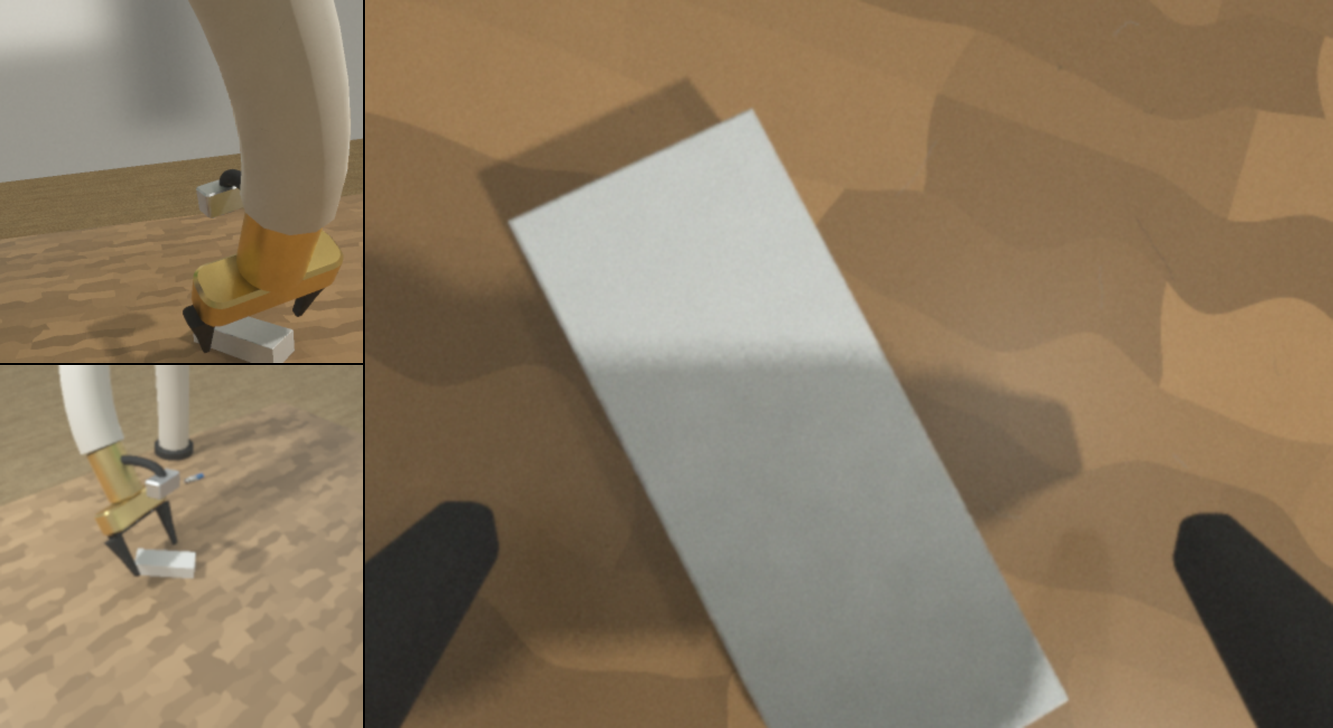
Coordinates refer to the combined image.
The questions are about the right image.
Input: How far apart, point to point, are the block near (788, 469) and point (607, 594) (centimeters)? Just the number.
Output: 4.0
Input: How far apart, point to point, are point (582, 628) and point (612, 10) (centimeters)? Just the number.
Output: 9.9
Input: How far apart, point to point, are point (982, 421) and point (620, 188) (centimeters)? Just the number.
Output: 6.6
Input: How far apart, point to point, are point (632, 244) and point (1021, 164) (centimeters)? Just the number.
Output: 6.8
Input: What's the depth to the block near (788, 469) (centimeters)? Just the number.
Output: 11.6
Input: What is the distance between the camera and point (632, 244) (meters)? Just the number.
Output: 0.118
